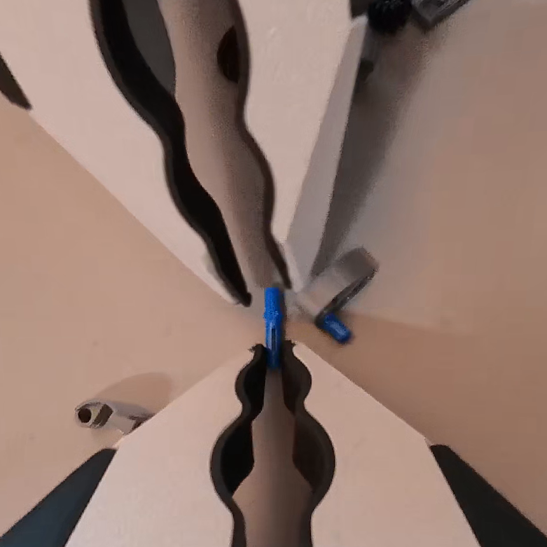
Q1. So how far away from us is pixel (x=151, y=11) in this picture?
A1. Pixel (x=151, y=11) sits 14.5 cm from the camera.

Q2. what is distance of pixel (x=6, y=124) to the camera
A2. The camera is separated from pixel (x=6, y=124) by 20.5 cm.

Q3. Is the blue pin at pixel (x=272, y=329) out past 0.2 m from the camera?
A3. no

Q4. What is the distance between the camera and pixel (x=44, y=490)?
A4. Pixel (x=44, y=490) sits 15.7 cm from the camera.

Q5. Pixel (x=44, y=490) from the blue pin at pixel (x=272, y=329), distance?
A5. A straight line from pixel (x=44, y=490) to the blue pin at pixel (x=272, y=329) would be 9.3 cm long.

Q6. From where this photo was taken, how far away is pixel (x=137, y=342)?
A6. Pixel (x=137, y=342) is at a depth of 16.6 cm.

